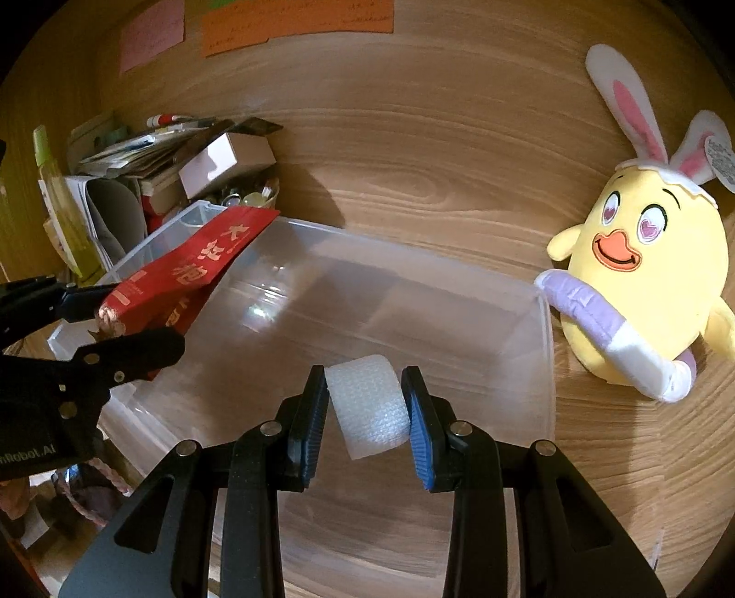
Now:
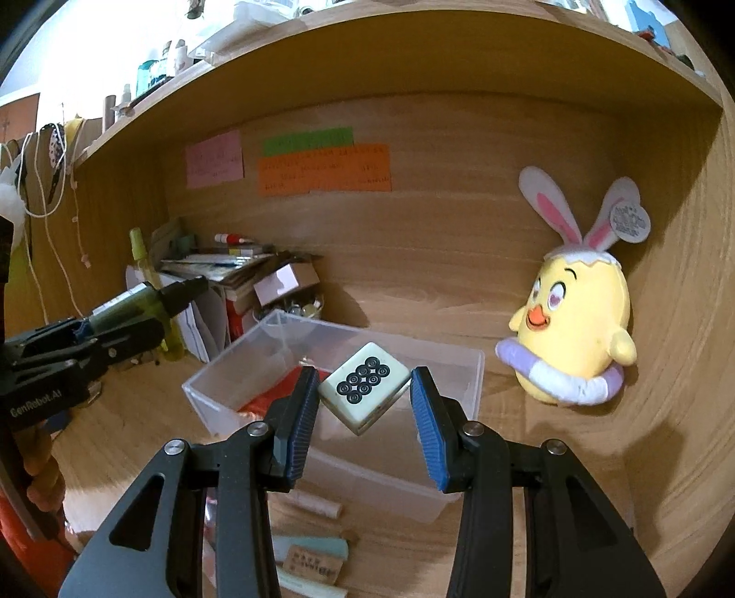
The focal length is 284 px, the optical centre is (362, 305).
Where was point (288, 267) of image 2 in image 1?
[224, 138]
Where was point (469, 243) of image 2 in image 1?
[508, 121]
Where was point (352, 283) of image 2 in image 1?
[322, 164]
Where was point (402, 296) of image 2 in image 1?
[397, 187]
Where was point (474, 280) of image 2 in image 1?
[508, 177]
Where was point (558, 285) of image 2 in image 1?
[655, 210]
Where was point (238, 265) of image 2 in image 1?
[153, 142]
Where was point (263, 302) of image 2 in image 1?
[190, 194]
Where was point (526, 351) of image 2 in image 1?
[602, 300]
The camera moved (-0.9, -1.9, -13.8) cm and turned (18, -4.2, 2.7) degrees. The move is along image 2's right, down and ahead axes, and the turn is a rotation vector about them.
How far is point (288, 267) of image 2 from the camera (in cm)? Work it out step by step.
Match in image 1: (224, 138)
Lens distortion: too large to triangulate
Estimated depth ≈ 37.2 cm
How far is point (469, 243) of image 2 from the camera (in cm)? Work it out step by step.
Match in image 1: (508, 121)
Lens distortion: too large to triangulate
Estimated depth ≈ 35.0 cm
